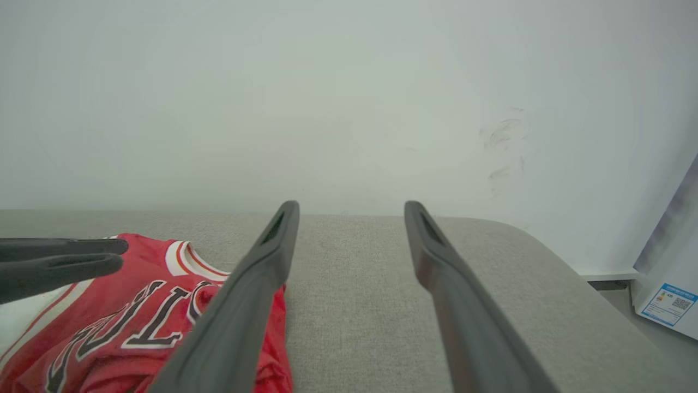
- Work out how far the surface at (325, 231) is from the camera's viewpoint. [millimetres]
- 396 millimetres.
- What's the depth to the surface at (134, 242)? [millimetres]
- 289 millimetres.
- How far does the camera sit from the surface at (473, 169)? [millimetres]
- 604 millimetres.
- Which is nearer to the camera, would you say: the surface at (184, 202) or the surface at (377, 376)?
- The surface at (377, 376).
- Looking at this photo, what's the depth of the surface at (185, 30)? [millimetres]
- 468 millimetres.
